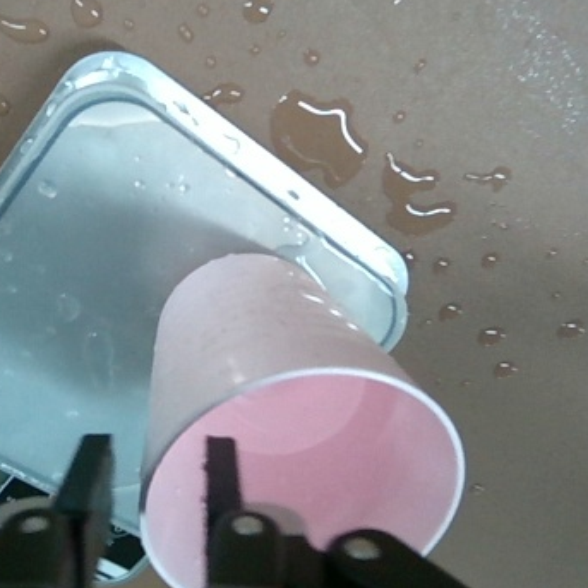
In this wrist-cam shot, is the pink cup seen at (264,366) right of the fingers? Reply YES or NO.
YES
